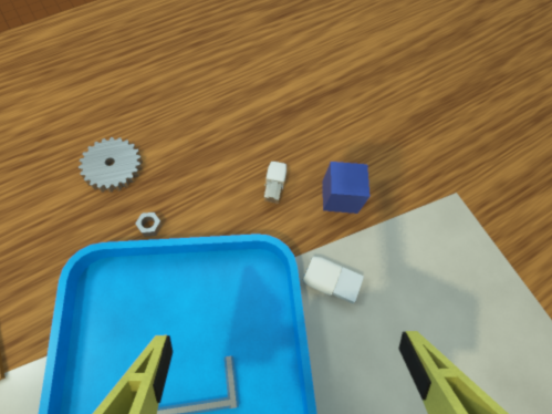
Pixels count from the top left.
Query: Hey, which is nearer the camera, the block at (x=345, y=187) or the hex key at (x=208, y=403)?
Result: The hex key.
Query: Hey, which is nearer the camera, the tray at (x=205, y=328) or the gear at (x=112, y=174)?
Result: The tray.
Query: Hey, which is nearer the camera, pixel (x=539, y=316) or pixel (x=20, y=363)?
Result: Pixel (x=20, y=363).
Query: Hey, which is nearer the camera, the nut at (x=148, y=218) or pixel (x=340, y=21)?
Result: The nut at (x=148, y=218).
Query: Hey, which is nearer the camera, pixel (x=90, y=306) or pixel (x=189, y=229)?
Result: Pixel (x=90, y=306).
